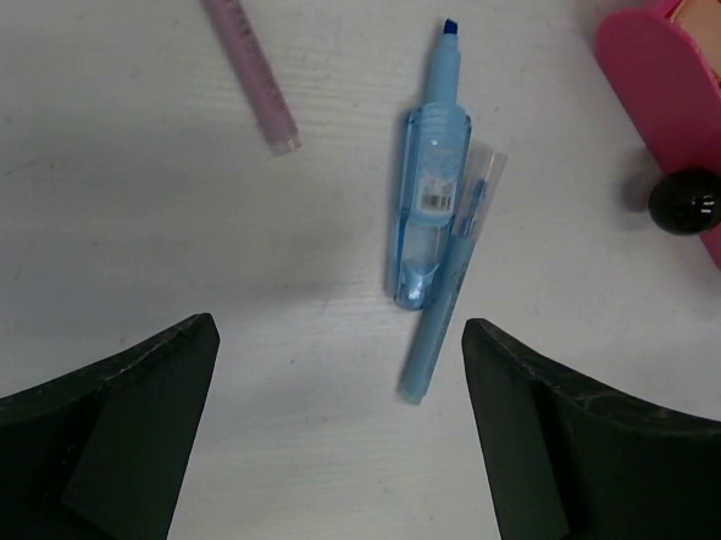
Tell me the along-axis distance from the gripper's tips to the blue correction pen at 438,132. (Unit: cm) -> Roughly 8 cm
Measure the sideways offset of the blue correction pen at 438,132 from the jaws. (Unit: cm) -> 4 cm to the right
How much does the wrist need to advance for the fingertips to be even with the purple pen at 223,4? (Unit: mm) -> Roughly 92 mm
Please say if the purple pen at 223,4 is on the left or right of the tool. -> Left
